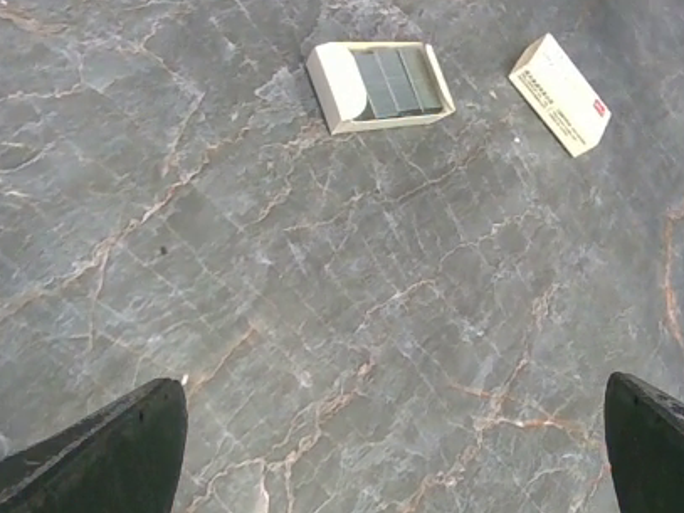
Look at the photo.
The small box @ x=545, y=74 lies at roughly thirty-five centimetres from the camera.
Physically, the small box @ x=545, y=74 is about six centimetres in length.
